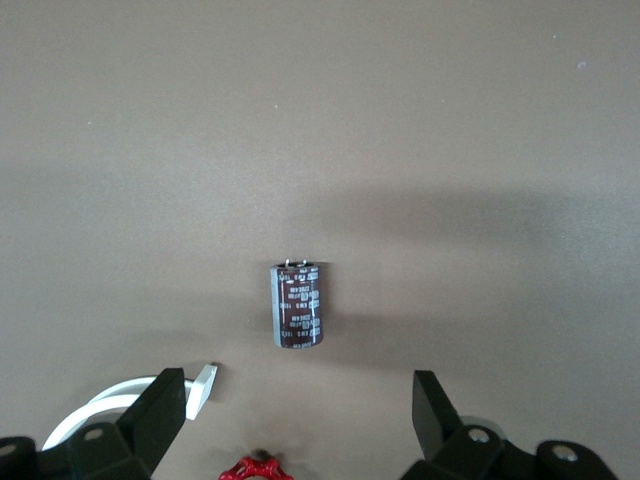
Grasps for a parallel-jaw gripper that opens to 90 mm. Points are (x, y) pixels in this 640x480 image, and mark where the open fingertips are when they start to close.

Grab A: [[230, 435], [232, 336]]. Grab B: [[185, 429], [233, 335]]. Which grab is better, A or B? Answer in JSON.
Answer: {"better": "B", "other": "slips"}

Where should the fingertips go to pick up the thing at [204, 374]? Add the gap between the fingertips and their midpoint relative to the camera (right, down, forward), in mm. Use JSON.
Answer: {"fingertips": [[189, 380], [232, 387]], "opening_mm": 29, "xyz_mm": [-73, 91, 250]}

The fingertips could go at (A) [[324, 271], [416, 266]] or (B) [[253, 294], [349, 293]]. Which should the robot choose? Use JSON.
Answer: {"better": "B", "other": "finger_hits_object"}

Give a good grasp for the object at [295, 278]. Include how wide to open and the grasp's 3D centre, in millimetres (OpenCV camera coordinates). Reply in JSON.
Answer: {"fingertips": [[261, 300], [341, 299]], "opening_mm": 50, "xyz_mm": [-14, 34, 238]}

